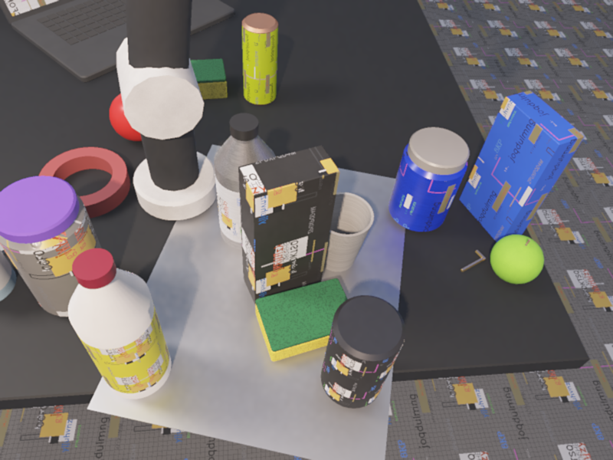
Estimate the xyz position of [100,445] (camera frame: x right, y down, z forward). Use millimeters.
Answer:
(-546, 573, 1343)

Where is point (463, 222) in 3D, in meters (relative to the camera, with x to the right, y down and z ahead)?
(0.218, -0.010, 0.701)

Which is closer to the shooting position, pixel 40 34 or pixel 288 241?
pixel 288 241

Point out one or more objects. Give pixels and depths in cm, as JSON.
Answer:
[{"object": "jar", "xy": [45, 237], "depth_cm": 46.6}, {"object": "can", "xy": [260, 57], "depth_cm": 76.0}, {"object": "box", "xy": [519, 164], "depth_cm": 60.4}]

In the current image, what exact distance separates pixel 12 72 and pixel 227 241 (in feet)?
1.690

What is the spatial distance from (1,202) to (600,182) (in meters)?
2.261

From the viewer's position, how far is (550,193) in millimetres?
2072

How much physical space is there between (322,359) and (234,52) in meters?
0.612

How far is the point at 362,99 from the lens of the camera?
33.98 inches

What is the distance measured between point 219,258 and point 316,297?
140 mm

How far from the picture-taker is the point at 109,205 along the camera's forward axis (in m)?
0.663

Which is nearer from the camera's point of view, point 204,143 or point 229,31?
point 204,143

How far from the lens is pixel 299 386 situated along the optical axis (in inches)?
21.10

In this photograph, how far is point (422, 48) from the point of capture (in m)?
0.979

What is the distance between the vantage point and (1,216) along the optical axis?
466 mm

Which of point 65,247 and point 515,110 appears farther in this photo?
point 515,110

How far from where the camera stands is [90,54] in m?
0.868

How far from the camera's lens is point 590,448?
1.430 metres
